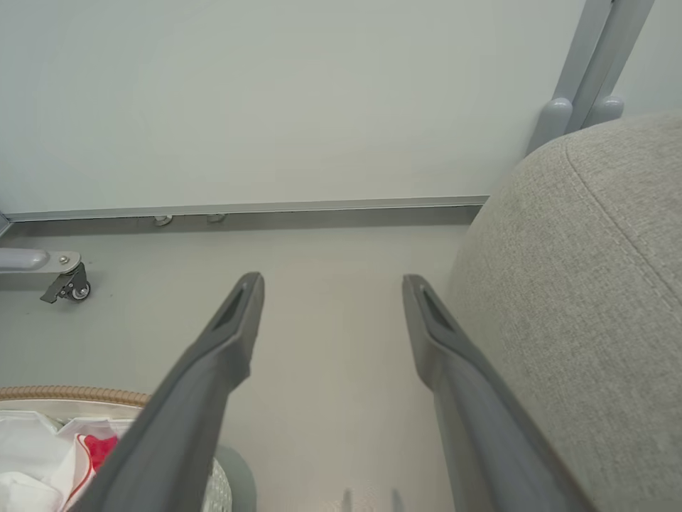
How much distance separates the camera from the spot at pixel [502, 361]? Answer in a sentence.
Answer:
The camera is 22.1 centimeters from the spot at pixel [502, 361].
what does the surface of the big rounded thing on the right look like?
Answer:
Heathered grey woven fabric with a seam
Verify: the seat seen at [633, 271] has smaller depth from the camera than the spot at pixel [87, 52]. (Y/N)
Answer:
Y
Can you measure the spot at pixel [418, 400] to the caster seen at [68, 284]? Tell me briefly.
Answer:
About 55.8 centimeters apart.
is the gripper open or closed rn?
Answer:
The gripper is open, with a clear gap between its two fingers.
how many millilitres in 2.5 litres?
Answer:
2500 ml
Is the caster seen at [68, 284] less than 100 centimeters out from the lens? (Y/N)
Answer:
Y
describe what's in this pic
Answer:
A gripper points down at a pale grey floor, with a white panel ahead, a rounded fabric-covered piece of furniture on the right, and a basket holding white and red items at the lower left.
